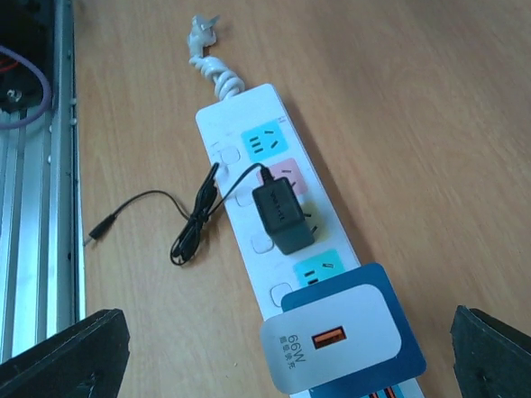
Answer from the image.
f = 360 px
Pulled directly away from the camera, would the black adapter at (279, 210) lead the way ahead of the plug at (201, 37)?
no
Should the photographer's focus distance for the plug at (201, 37) be set nearer or farther compared with that for the black adapter at (279, 210)?
farther
